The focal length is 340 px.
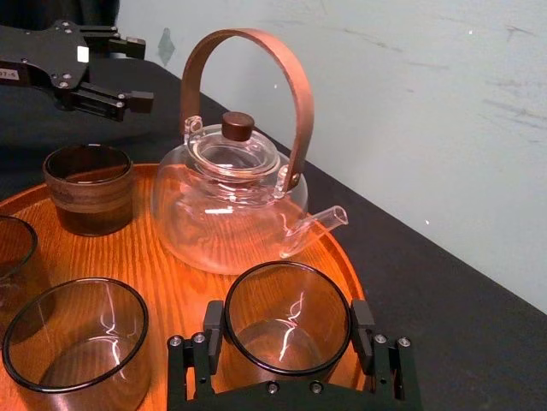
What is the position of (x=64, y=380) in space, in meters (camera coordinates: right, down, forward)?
(-0.129, 0.104, 0.203)

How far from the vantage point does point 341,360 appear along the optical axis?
247 mm

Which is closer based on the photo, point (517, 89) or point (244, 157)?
point (244, 157)

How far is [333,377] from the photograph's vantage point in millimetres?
236

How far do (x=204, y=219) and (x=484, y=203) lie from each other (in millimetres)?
292

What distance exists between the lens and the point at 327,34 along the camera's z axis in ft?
1.427

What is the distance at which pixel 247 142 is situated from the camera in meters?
0.288

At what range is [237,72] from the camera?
586 mm

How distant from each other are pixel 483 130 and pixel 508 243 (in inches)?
4.75

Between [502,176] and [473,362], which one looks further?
[502,176]

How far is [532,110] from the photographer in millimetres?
305

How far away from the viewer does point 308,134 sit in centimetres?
24.0

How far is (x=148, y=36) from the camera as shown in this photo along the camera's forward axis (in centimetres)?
78.0

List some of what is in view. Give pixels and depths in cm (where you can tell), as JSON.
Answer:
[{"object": "teapot", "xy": [226, 205], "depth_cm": 26.3}, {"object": "glass", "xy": [283, 294]}, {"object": "tray", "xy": [171, 275], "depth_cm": 28.5}]

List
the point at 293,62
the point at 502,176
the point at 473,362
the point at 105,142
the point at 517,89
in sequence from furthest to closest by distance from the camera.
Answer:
the point at 105,142
the point at 502,176
the point at 517,89
the point at 473,362
the point at 293,62

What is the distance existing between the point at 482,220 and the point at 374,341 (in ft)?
0.911

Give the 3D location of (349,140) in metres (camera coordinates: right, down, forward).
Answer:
(0.100, -0.095, 0.457)

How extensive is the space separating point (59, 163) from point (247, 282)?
224 millimetres
